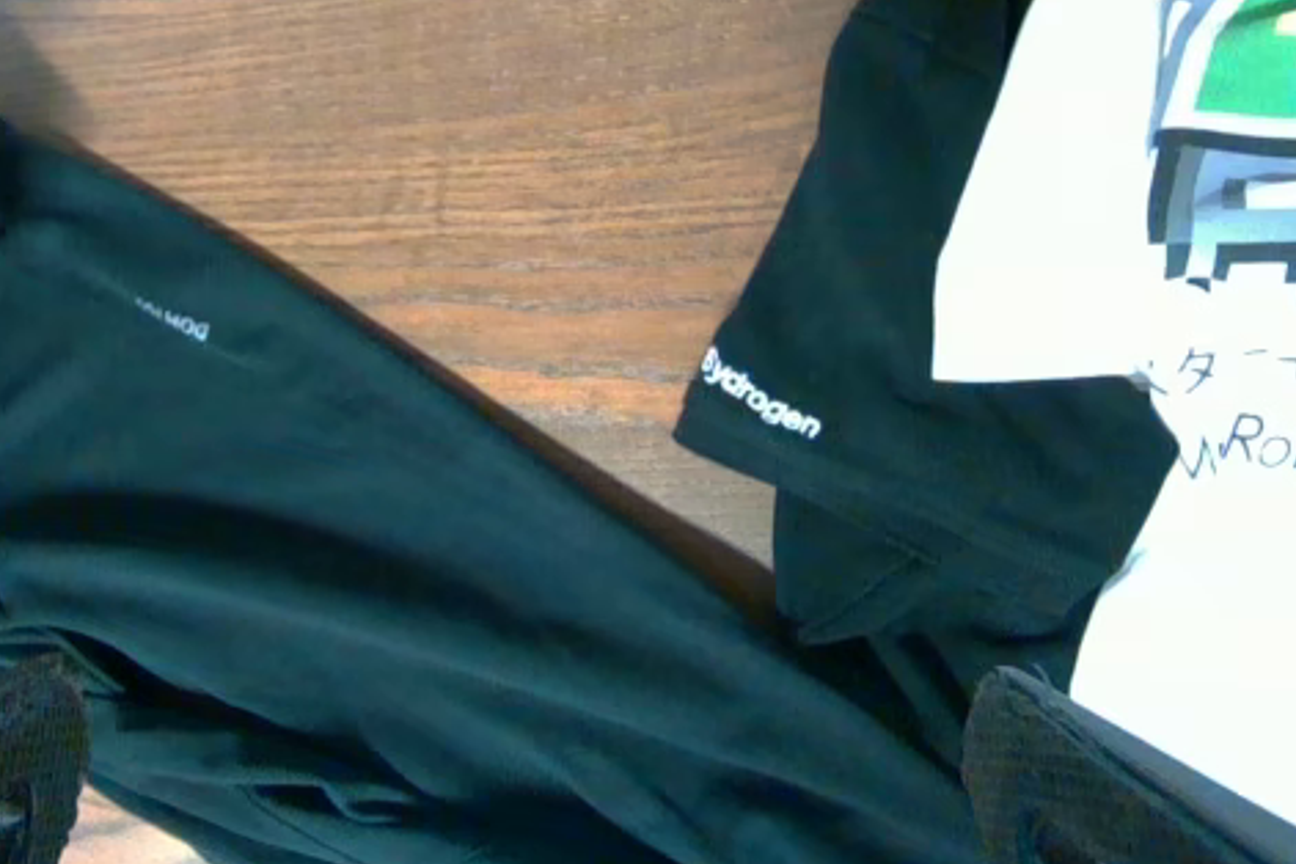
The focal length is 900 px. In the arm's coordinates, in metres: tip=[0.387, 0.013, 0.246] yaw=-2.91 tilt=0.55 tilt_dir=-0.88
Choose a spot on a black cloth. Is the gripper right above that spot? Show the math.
Black cloth: pixel (127, 469)
Spot straight below the gripper: (701, 535)
Error right in the image ≈ -0.258 m
Error up in the image ≈ 0.022 m
Image right, in the arm's axes = (cos(yaw), sin(yaw)) = (cos(-2.91), sin(-2.91)) = (-0.973, -0.230)
Image up, in the arm's axes = (-sin(yaw), cos(yaw)) = (0.230, -0.973)
Move = error right * image right + error up * image up = -0.258 * (-0.973, -0.230) + 0.022 * (0.230, -0.973) = (0.256, 0.038) m
New position = tip + move = (0.387, 0.013) + (0.256, 0.038) = (0.643, 0.051) m
Distance to move = sqrt(0.256^2 + 0.038^2) = 0.259 m
Lined up (within 0.02 m)? 0.259 >= 0.02, so no
